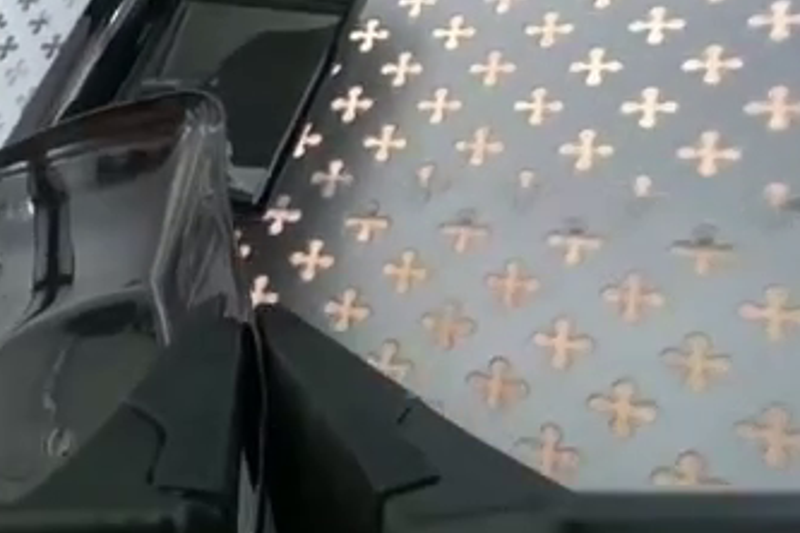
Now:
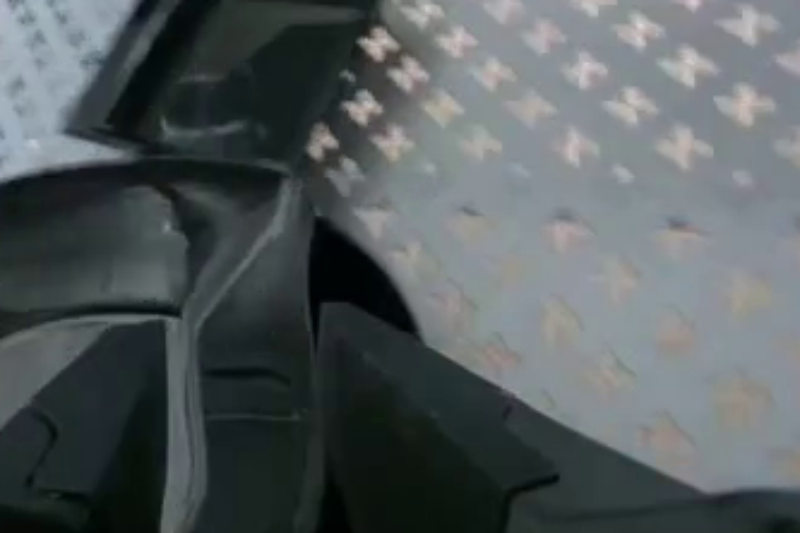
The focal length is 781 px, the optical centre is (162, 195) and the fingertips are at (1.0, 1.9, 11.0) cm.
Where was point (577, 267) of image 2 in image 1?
[591, 286]
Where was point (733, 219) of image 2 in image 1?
[768, 234]
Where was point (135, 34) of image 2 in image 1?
[97, 27]
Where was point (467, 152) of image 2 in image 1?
[464, 154]
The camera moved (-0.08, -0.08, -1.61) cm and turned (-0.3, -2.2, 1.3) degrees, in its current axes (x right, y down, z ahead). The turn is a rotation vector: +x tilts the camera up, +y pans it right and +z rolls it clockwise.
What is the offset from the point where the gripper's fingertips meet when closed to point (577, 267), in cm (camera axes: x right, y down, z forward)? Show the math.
In image 1: (591, 286)
Lens distortion: small
Corrected for the turn = (591, 286) rotated by (0.3, 2.2, -1.3) degrees = (633, 274)
Parallax in x = 633 - 577 = 56 px
Pixels from centre = 633 - 162 = 471 px
Depth = (focal length · move right - pixels from centre · move ahead) / parallax = (781 · (-0.08) - 471 · (-1.61)) / 56 = (-62.48 - (-758.31)) / 56 = 695.83 / 56 = 12.4 cm
Right of the camera = (x - centre x) · depth / focal length = (577 - 162) · 12.4 / 781 = 6.6 cm
Down from the camera = (y - centre y) · depth / focal length = (267 - 195) · 12.4 / 781 = 1.1 cm
Offset = (right, down, depth) - fingertips = (6.6, 1.1, 12.4) - (1.0, 1.9, 11.0) = (5.6, -0.8, 1.4) cm
Between the fingers? no
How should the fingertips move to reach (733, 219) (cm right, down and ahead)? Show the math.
In image 1: (768, 234)
Lens distortion: small
Corrected for the turn = (768, 234) rotated by (0.3, 2.2, -1.3) degrees = (818, 217)
Parallax in x = 818 - 733 = 85 px
Pixels from centre = 818 - 162 = 656 px
Depth = (focal length · move right - pixels from centre · move ahead) / parallax = (781 · (-0.08) - 656 · (-1.61)) / 85 = (-62.48 - (-1056.16)) / 85 = 993.68 / 85 = 11.7 cm
Right of the camera ≈ 8.7 cm
Down from the camera ≈ 0.4 cm
Offset = (right, down, depth) - fingertips = (8.7, 0.4, 11.7) - (1.0, 1.9, 11.0) = (7.7, -1.5, 0.7) cm
Between the fingers? no
